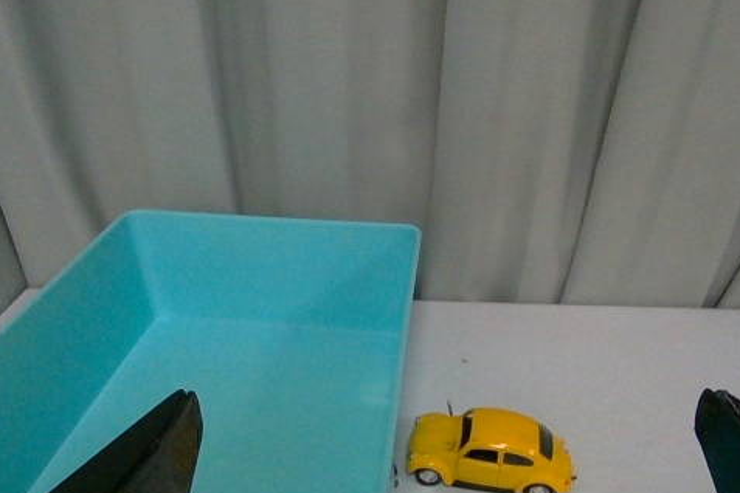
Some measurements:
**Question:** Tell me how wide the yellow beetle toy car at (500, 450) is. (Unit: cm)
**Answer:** I'd estimate 5.0 centimeters.

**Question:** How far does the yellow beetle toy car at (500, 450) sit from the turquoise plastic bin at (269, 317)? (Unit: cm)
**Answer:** Best guess: 24.3 centimeters.

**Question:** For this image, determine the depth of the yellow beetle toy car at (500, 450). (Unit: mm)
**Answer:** Its depth is about 376 millimeters.

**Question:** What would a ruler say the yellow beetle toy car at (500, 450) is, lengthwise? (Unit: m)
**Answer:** close to 0.101 meters

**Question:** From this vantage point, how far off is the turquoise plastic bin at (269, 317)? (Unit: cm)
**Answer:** Approximately 53.5 centimeters.

